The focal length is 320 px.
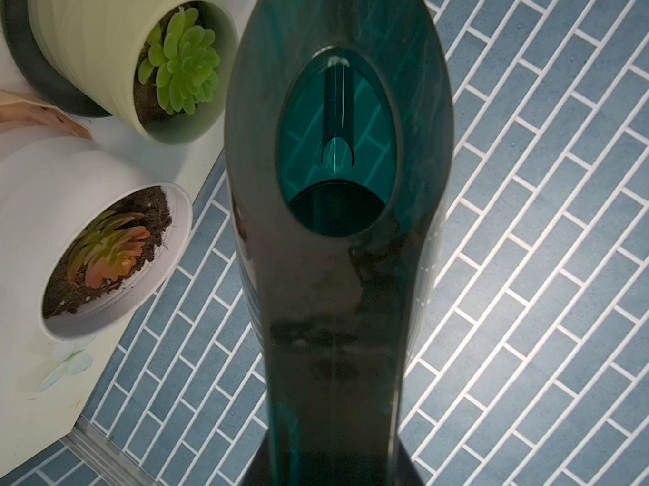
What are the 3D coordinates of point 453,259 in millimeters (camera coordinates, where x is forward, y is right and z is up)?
(491, 196, -23)

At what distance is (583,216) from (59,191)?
591 mm

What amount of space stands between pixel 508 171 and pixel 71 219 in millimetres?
511

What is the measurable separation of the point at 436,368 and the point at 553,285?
207 millimetres

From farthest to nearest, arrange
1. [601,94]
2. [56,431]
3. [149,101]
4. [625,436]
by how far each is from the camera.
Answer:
1. [56,431]
2. [625,436]
3. [601,94]
4. [149,101]

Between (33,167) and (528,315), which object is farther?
(528,315)

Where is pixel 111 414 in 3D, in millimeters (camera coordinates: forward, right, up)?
(603, -404, -304)

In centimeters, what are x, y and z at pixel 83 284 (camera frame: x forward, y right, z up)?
(23.8, -18.0, -2.9)

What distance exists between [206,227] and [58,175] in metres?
0.341

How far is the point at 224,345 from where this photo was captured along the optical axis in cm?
55.4

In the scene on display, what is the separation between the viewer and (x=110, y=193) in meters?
0.196

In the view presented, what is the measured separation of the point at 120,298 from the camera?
0.284 meters

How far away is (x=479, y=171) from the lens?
1.563 feet

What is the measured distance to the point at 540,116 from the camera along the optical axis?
0.458m

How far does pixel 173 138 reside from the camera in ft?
0.820

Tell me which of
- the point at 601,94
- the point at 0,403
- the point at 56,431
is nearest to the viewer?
the point at 0,403

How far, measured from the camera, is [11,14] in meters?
0.200

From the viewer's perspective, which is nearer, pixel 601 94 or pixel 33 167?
pixel 33 167

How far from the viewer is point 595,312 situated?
0.466 m

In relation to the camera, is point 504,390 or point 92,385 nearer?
point 504,390

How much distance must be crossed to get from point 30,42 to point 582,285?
64.9cm

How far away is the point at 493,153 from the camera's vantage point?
0.472 m

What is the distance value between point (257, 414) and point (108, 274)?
1.332 ft
